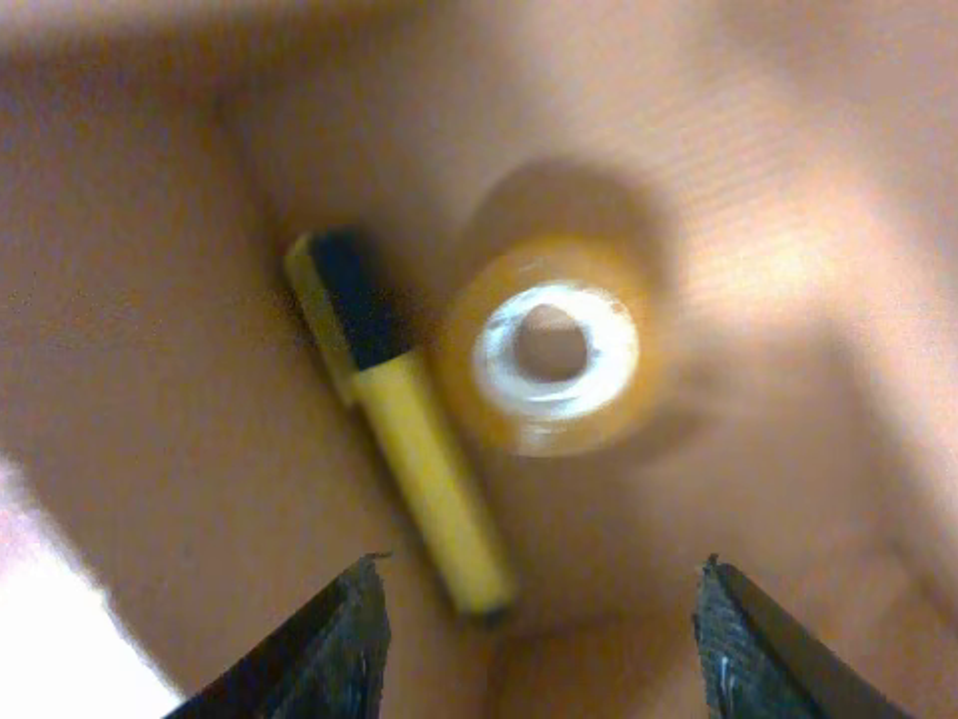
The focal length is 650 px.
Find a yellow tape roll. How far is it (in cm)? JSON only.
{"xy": [543, 418], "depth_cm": 17.0}
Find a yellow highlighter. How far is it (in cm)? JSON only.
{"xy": [376, 366], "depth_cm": 16.7}
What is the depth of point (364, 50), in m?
0.158
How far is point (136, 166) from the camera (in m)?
0.132
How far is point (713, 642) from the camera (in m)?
0.085
